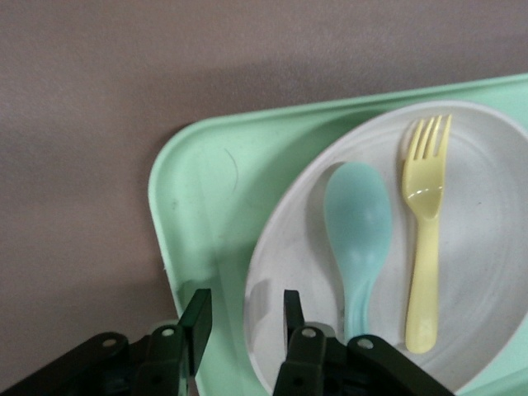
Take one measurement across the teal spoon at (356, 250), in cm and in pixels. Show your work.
Actual size ≈ 2.8 cm
Edges: (334, 254), (388, 246)
Size in pixels = √((388 - 334)² + (254 - 246)²) = 55 px
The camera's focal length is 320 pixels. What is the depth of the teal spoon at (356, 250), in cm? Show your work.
Distance = focal length · actual size / size in pixels = 320 · 2.8 / 55 = 16.3 cm
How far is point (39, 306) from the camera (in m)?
0.145
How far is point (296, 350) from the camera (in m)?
0.106
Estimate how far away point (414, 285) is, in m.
0.190
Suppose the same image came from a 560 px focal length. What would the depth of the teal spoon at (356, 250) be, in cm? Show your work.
Distance = focal length · actual size / size in pixels = 560 · 2.8 / 55 = 28.5 cm
